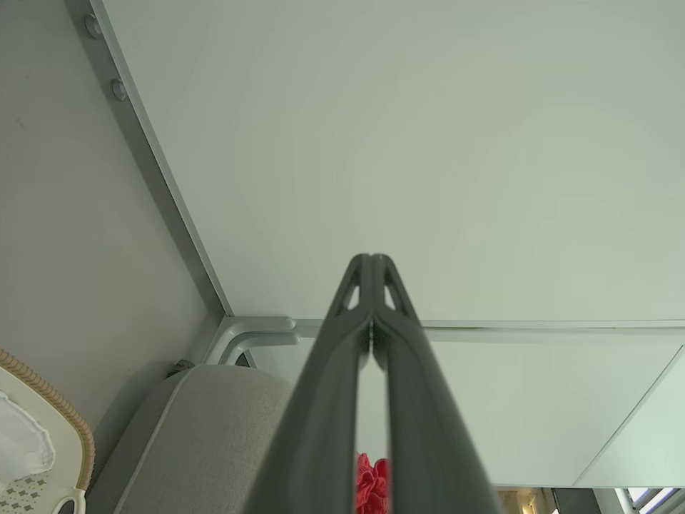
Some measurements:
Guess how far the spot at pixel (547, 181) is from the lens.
58 cm
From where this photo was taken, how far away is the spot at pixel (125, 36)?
50 cm
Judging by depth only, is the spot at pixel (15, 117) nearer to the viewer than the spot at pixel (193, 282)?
yep
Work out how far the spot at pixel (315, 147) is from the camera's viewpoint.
58 cm
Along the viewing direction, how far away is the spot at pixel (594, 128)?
51 cm
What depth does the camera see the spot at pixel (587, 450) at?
110 cm
